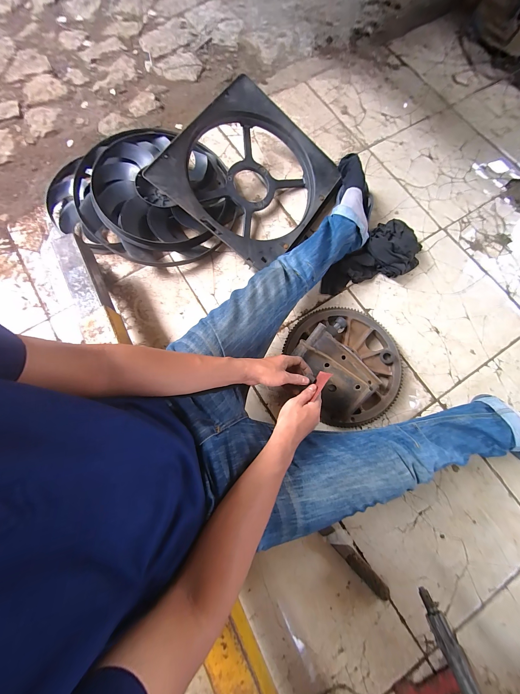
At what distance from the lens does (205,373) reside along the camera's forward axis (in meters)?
0.39

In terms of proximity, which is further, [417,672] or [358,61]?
[358,61]

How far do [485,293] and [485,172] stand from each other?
1.548ft

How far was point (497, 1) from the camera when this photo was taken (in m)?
0.47

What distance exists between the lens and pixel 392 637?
1.802 ft

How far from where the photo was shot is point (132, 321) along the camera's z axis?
720mm

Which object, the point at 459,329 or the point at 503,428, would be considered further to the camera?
the point at 459,329

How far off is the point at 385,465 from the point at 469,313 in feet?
1.87

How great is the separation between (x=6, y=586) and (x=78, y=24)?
1.81m

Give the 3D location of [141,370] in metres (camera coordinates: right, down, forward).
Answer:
(-0.165, 0.032, 0.337)

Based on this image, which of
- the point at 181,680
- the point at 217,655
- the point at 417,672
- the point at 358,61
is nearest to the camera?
the point at 181,680

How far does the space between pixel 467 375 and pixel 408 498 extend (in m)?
0.37

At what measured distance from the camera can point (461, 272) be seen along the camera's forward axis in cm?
75.2

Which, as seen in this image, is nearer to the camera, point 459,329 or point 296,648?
point 296,648

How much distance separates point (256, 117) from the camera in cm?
75.0

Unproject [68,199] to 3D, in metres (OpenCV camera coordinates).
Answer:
(-0.615, -0.471, 0.778)

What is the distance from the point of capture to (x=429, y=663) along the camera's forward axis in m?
0.54

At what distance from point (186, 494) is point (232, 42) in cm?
161.9

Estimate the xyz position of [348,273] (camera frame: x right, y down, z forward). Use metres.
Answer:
(0.265, -0.219, 0.723)

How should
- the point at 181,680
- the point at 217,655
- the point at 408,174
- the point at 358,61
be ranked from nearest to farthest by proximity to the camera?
1. the point at 181,680
2. the point at 217,655
3. the point at 408,174
4. the point at 358,61

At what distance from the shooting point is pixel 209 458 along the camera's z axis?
1.181ft

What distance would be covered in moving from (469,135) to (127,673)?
1498 mm

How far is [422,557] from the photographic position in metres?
0.58
